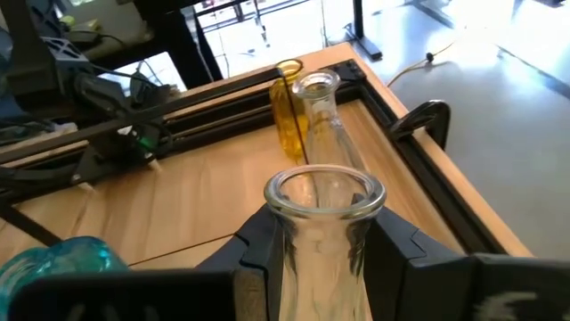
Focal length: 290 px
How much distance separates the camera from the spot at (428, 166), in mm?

302 millimetres

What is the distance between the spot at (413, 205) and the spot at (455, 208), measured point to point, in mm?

37 millimetres

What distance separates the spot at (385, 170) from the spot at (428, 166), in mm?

45 millimetres

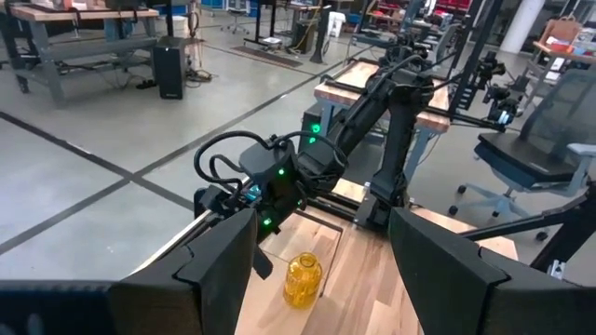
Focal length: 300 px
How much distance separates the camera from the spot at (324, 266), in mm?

677 millimetres

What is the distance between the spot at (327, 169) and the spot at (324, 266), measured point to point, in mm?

300 millimetres

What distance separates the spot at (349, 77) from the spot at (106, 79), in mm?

3059 millimetres

